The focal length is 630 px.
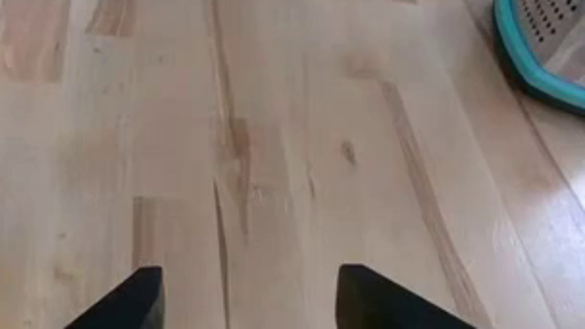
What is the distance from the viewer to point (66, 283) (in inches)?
10.88

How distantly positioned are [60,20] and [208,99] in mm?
112

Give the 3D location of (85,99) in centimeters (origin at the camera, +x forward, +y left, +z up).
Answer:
(35.4, 12.1, 3.8)

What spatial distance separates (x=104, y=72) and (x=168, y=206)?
106 millimetres

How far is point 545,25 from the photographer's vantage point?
0.46 m

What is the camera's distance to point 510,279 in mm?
355

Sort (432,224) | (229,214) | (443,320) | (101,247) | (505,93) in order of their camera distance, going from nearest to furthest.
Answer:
(443,320), (101,247), (229,214), (432,224), (505,93)

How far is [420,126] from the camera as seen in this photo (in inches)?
16.52

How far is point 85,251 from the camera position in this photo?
291mm

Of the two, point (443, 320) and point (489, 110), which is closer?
point (443, 320)

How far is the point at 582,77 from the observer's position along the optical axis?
0.45 meters

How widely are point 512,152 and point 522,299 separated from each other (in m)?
0.11

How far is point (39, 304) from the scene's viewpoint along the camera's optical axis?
266mm

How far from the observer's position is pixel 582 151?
0.45m

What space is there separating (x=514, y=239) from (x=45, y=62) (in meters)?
0.29

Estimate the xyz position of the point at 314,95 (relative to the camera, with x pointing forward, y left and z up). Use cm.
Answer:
(41.0, -1.2, 4.4)

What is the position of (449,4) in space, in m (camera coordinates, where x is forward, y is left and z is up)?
(0.527, -0.122, 0.127)

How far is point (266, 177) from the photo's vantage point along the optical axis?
1.159 feet

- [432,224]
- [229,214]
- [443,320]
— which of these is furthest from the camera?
[432,224]

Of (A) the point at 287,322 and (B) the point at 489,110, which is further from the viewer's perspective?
(B) the point at 489,110

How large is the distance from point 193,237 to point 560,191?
23.8cm

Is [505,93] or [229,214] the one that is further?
[505,93]

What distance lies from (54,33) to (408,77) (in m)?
0.24
